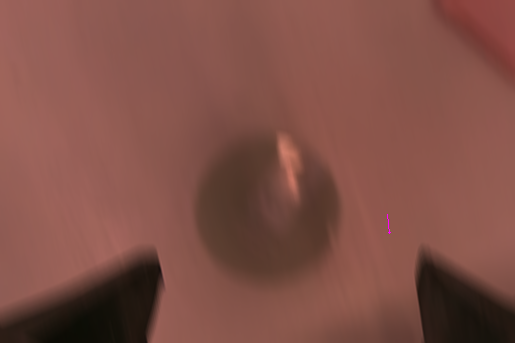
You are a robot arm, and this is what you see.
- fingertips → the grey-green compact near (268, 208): 10.3 centimeters
